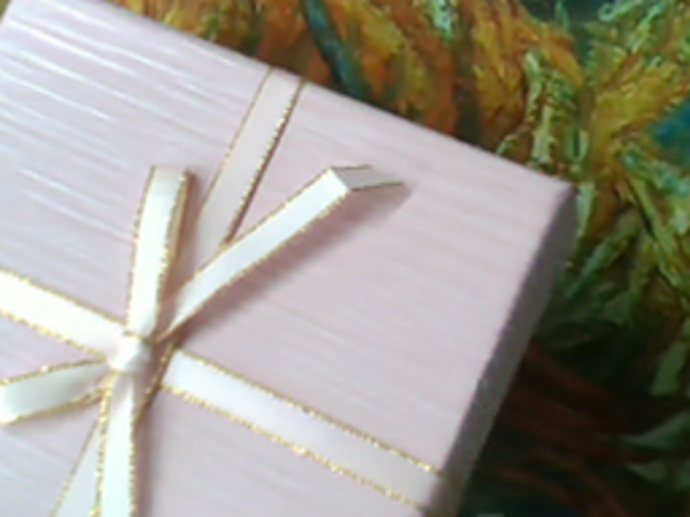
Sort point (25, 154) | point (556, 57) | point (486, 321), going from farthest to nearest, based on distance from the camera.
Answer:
1. point (556, 57)
2. point (25, 154)
3. point (486, 321)

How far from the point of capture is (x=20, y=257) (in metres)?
0.302

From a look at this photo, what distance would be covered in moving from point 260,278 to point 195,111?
1.76 inches

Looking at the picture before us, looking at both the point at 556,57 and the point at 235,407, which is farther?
the point at 556,57

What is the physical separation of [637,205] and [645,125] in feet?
0.074

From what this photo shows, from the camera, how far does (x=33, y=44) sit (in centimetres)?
31.0

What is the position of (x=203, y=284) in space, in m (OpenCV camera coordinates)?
(-0.033, 0.006, 0.290)

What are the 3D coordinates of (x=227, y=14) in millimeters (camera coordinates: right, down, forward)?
(-35, -73, 366)

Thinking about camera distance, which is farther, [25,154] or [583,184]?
[583,184]

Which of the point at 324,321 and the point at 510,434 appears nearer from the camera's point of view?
the point at 324,321

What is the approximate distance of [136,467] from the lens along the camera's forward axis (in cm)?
29.0

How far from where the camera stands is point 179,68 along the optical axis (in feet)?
0.989

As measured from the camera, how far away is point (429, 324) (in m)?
0.281

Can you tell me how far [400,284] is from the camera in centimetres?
28.4

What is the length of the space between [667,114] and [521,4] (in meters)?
0.052

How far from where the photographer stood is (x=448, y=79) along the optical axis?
349 mm

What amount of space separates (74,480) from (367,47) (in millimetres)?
147

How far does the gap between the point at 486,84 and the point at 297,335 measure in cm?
10.3

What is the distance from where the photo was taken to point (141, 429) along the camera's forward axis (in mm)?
291

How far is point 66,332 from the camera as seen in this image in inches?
11.70

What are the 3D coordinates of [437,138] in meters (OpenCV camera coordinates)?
(0.022, -0.029, 0.288)

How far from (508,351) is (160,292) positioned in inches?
3.27

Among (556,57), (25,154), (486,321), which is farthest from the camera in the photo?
(556,57)
